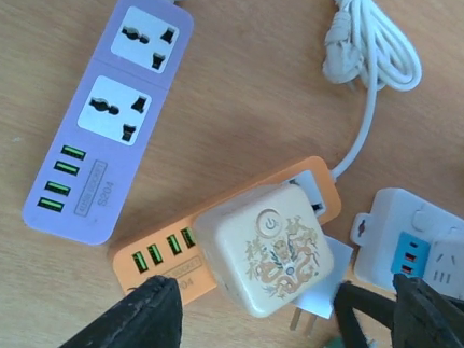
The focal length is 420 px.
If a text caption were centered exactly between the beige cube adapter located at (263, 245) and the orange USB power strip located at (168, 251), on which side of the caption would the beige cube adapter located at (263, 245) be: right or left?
Right.
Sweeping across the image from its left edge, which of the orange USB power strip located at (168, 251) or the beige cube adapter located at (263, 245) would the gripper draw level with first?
The orange USB power strip.
